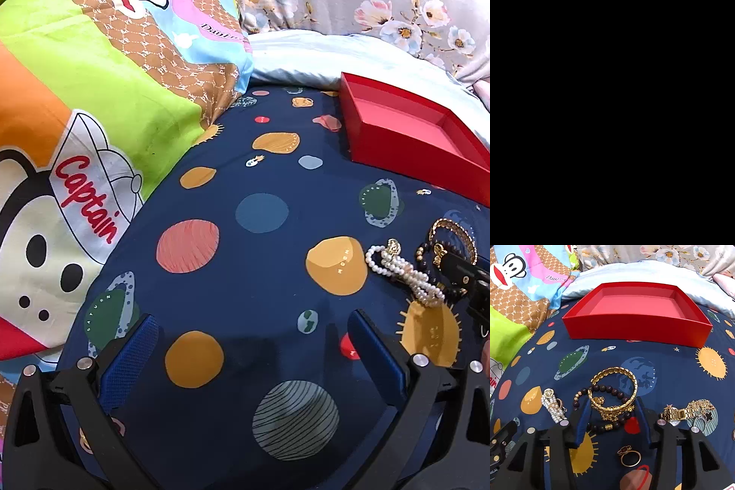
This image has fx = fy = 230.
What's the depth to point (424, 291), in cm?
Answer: Point (424, 291) sits about 12.5 centimeters away.
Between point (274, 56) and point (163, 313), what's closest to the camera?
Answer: Point (163, 313) is closer.
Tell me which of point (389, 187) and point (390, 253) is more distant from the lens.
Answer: That's point (389, 187).
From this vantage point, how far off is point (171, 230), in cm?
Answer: Roughly 17.6 centimeters from the viewpoint.
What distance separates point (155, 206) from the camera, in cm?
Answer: It's about 19.5 centimeters away.
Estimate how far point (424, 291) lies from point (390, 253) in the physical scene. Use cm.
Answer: Just about 3.8 centimeters.
